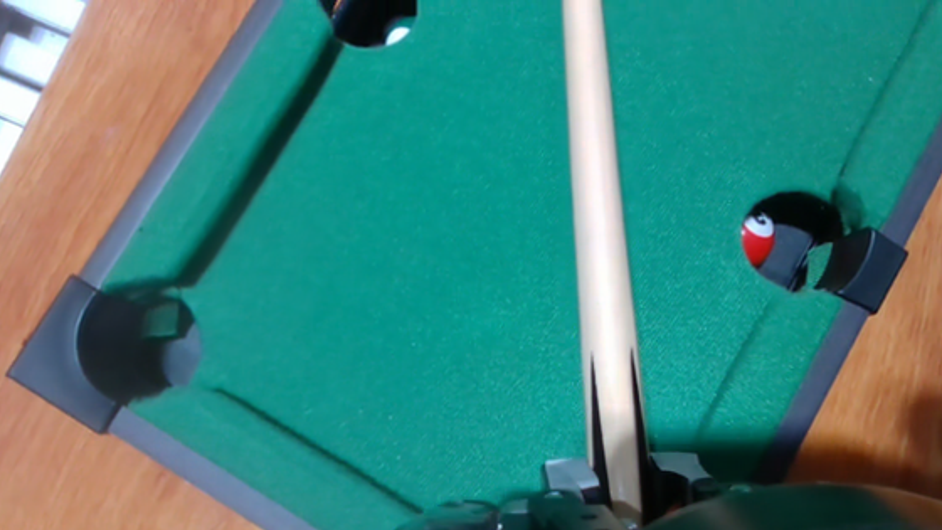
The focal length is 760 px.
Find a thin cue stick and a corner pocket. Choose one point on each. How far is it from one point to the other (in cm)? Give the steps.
Thin cue stick: pixel (601, 219), depth ≈ 18.3 cm
Corner pocket: pixel (132, 342), depth ≈ 27.6 cm
Offset in the image plane ≈ 16.0 cm
Depth offset = 27.6 - 18.3 = 9.3 cm
Total distance = √(offset in the image plane² + depth offset²) = √(16.0² + 9.3²) = 18.5 cm
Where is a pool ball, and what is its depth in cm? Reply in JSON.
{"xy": [761, 241], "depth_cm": 29.0}
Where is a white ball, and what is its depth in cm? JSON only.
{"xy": [394, 34], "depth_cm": 30.2}
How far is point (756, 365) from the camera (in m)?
0.249
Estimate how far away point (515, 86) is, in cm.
27.5
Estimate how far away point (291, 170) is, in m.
0.272
